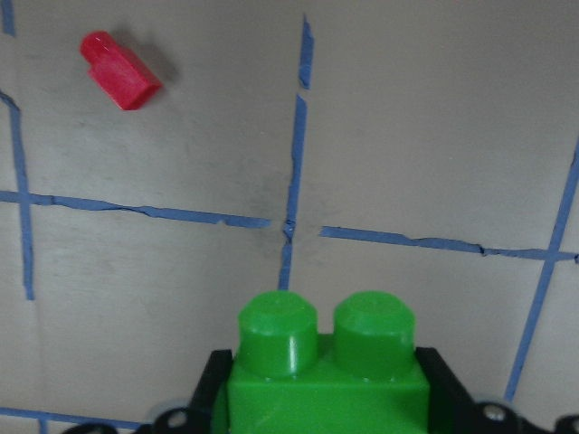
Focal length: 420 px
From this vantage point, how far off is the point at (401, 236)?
around 37.3 centimetres

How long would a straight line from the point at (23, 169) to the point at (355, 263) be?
around 30.3 centimetres

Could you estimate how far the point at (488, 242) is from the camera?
around 37.3 centimetres

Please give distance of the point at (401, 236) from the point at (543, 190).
around 12.6 centimetres

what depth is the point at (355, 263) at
around 38.2 centimetres

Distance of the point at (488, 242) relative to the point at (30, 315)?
around 43.4 centimetres

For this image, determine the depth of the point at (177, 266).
around 38.6 centimetres

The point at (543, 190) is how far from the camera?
around 35.8 centimetres

